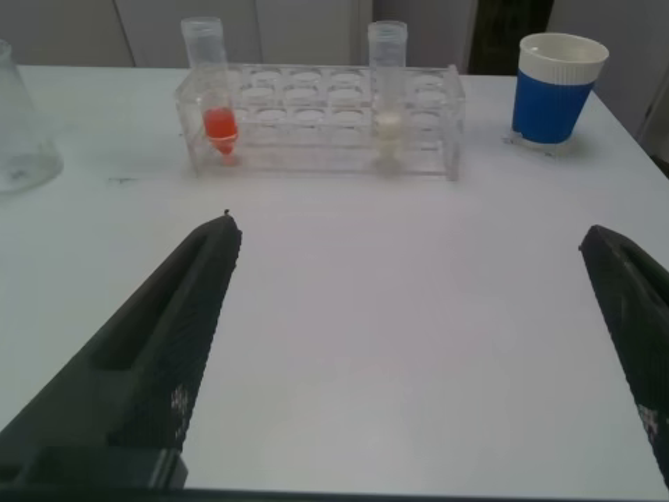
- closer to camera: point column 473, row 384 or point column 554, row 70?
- point column 473, row 384
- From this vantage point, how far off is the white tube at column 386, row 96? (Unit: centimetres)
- 37.2 centimetres
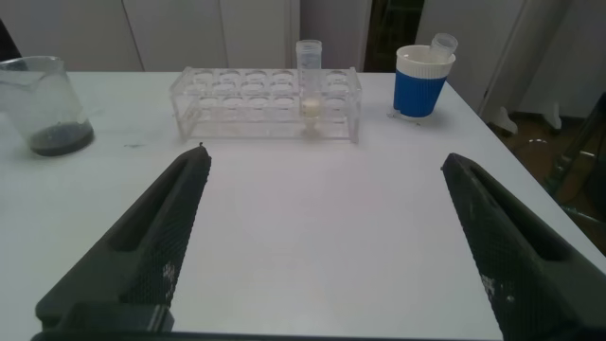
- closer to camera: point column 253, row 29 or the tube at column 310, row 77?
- the tube at column 310, row 77
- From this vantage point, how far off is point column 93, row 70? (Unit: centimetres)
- 130.5 centimetres
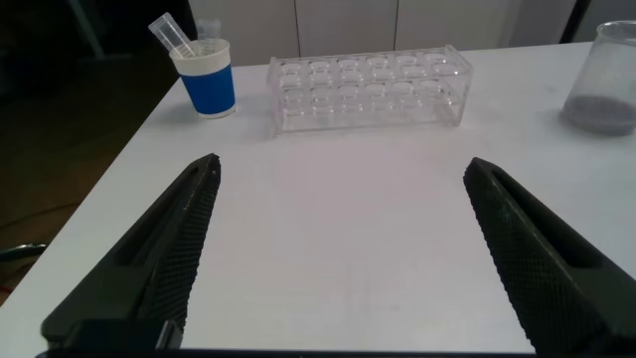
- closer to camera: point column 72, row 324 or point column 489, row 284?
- point column 72, row 324
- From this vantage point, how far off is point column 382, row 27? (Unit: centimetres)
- 128.8 centimetres
